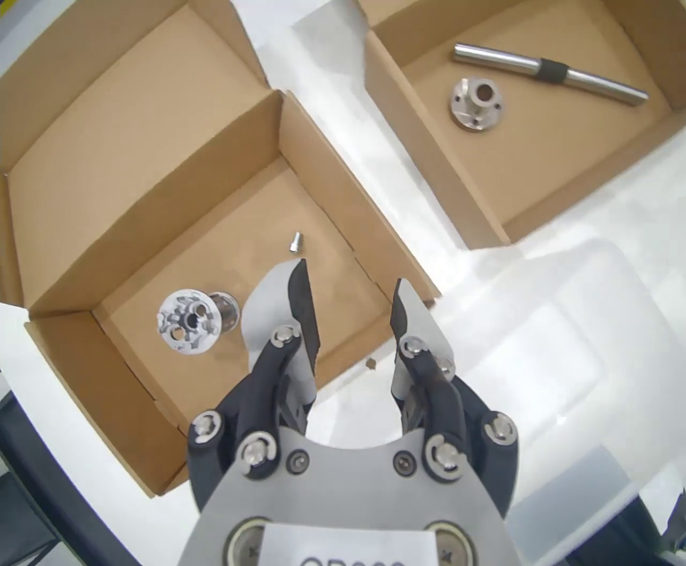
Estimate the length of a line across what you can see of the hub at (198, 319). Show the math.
Actual size ≈ 5.8 cm
Opposite edges: (174, 292), (217, 340)
Size in pixels = sqrt((217 - 174)^2 + (340 - 292)^2) = 64 px
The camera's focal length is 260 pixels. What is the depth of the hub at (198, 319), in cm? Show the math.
Depth = focal length * actual size / size in pixels = 260 * 5.8 / 64 = 23.6 cm
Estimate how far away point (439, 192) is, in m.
0.259
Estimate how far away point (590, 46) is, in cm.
23.9
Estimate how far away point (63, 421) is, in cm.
30.8
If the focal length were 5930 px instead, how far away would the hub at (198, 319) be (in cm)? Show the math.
Depth = focal length * actual size / size in pixels = 5930 * 5.8 / 64 = 537.4 cm
